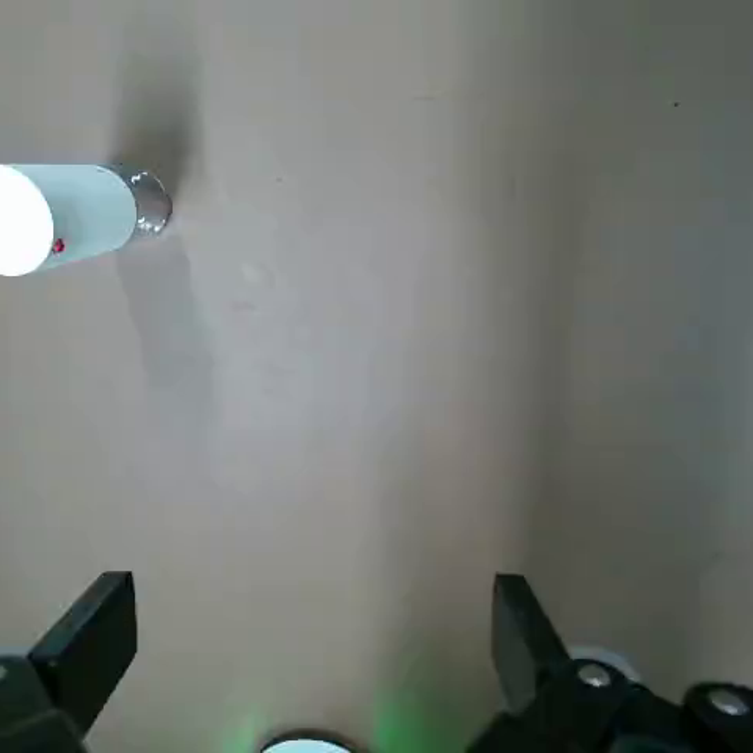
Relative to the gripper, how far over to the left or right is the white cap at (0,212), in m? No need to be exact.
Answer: 0.19 left
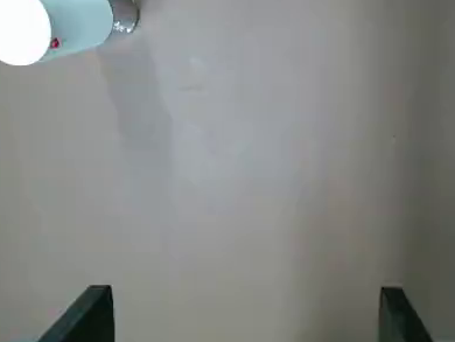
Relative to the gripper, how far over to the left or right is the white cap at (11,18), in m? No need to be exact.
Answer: 0.19 left
